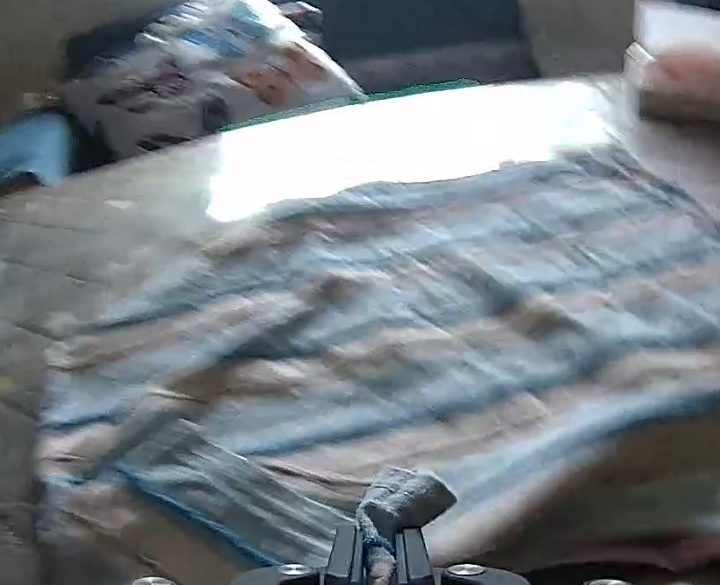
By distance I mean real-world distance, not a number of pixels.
1. Next, the distance between the spot at (277, 264) and the spot at (484, 166). Use a full sentence.
The distance separating the spot at (277, 264) and the spot at (484, 166) is roughly 18.8 cm.
2. Next, the distance between the spot at (702, 535) and the spot at (33, 362). Use a full sentence.
The distance separating the spot at (702, 535) and the spot at (33, 362) is roughly 32.5 cm.
3. Next, the distance between the spot at (353, 332) and the spot at (59, 59). Use a full sentence.
The distance separating the spot at (353, 332) and the spot at (59, 59) is roughly 184.3 cm.
